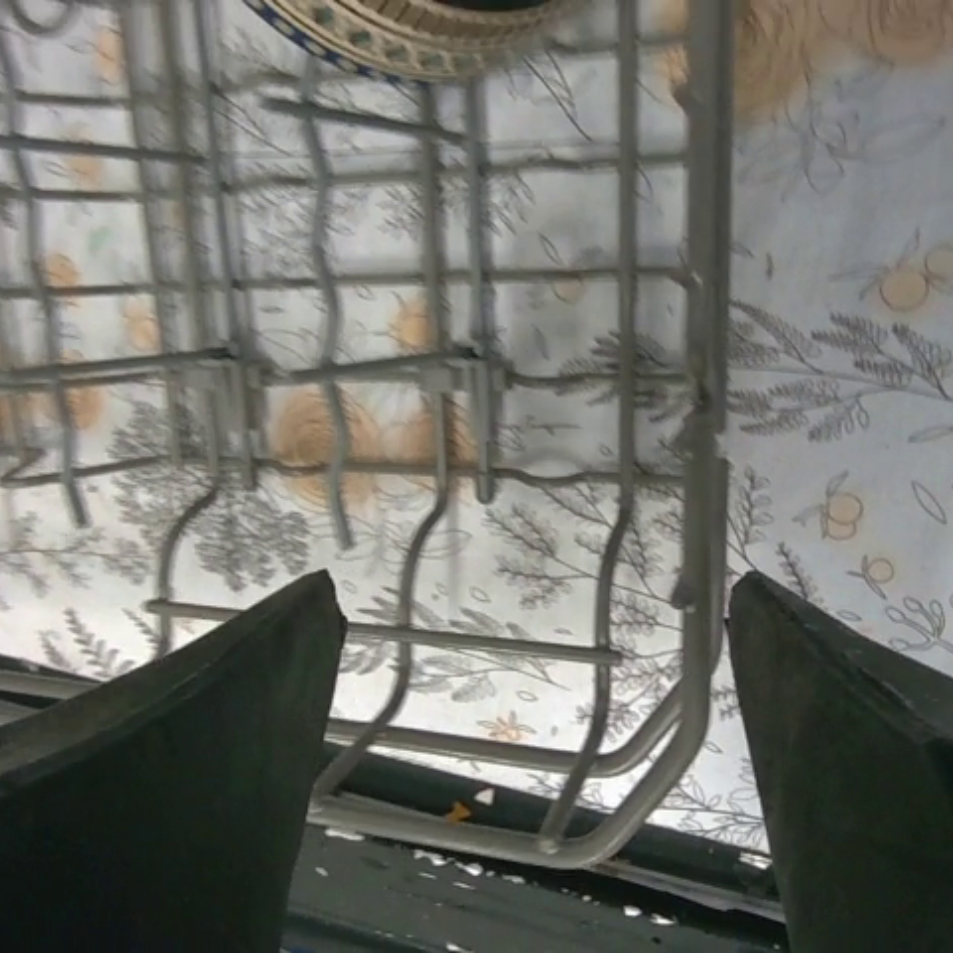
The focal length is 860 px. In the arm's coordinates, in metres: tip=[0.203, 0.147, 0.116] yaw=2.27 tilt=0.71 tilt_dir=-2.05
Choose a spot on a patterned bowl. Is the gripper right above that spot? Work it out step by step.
Patterned bowl: pixel (402, 40)
Where the gripper would land: (654, 469)
Error right in the picture: about -0.041 m
Error up in the picture: about 0.102 m
Picture right, in the arm's axes = (cos(yaw), sin(yaw)) = (cos(2.27), sin(2.27)) = (-0.644, 0.765)
Picture up, in the arm's axes = (-sin(yaw), cos(yaw)) = (-0.765, -0.644)
Move = error right * picture right + error up * picture up = -0.041 * (-0.644, 0.765) + 0.102 * (-0.765, -0.644) = (-0.052, -0.097) m
Goal = tip + move = (0.203, 0.147) + (-0.052, -0.097) = (0.151, 0.050) m
Distance to move = sqrt((-0.052)^2 + (-0.097)^2) = 0.110 m
Lined up (within 0.02 m)? 0.110 >= 0.02, so no
